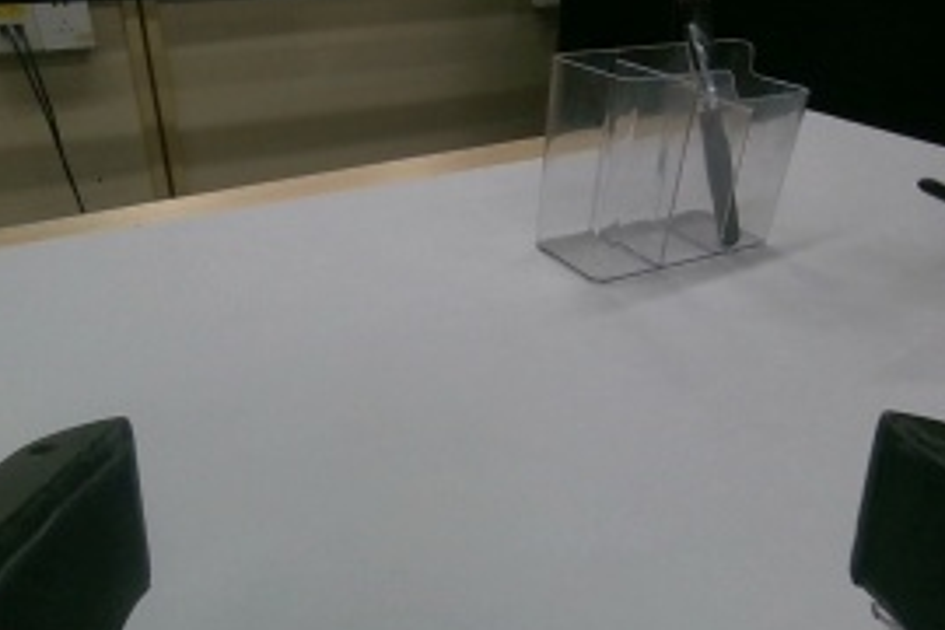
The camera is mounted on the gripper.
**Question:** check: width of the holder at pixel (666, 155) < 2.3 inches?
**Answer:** no

